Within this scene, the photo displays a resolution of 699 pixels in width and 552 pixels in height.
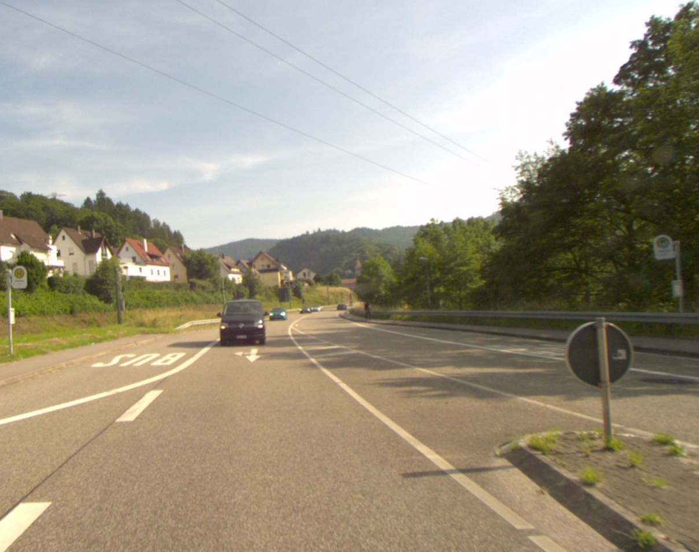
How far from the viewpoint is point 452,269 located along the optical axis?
5036 centimetres

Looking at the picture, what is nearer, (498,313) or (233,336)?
(233,336)

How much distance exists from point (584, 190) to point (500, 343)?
10.5 meters

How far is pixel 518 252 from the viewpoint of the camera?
3351 cm

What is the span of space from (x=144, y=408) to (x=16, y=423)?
2.05m

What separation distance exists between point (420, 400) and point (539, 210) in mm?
21839

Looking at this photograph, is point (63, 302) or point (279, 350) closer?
point (279, 350)

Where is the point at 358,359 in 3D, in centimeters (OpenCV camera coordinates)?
(8, 254, 1611)

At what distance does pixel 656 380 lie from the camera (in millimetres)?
12081

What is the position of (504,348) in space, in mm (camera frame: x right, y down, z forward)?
(5054, 2597, 19961)

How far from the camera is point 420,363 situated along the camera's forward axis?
49.9 feet

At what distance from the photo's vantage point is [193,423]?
24.0 ft

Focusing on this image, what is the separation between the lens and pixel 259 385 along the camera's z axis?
35.8ft

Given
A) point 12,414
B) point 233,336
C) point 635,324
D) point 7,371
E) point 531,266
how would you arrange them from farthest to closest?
point 531,266 → point 233,336 → point 635,324 → point 7,371 → point 12,414

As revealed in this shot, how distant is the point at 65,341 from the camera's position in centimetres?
2093

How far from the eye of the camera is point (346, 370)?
13.7 metres

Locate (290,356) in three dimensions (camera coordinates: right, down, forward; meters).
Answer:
(-2.06, 2.66, 17.14)

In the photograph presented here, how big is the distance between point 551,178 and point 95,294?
5614 centimetres

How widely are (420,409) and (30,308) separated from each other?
5370 centimetres

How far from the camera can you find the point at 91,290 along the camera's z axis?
6771cm

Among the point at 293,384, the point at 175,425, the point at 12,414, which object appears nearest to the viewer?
the point at 175,425

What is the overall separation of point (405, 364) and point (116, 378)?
25.4ft
